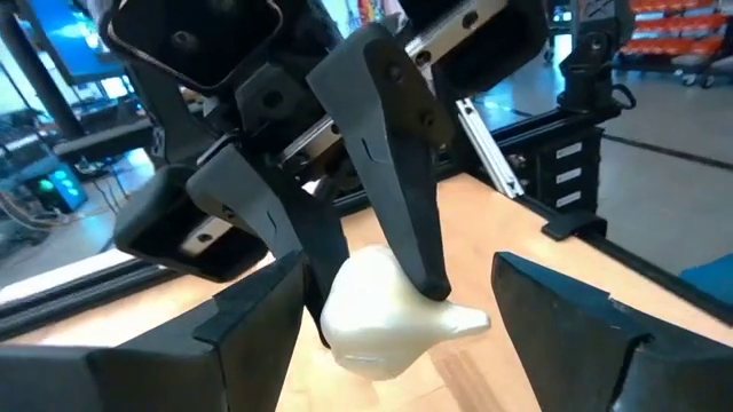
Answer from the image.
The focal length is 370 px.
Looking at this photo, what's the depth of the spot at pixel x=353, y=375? 28.5cm
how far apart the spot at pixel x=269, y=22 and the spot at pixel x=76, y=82 97.3cm
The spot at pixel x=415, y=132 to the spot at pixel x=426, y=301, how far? 6.2cm
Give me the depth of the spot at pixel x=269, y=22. 13.4cm
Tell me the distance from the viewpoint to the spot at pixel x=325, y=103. 11.7cm
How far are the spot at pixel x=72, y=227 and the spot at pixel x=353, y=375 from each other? 415.6cm
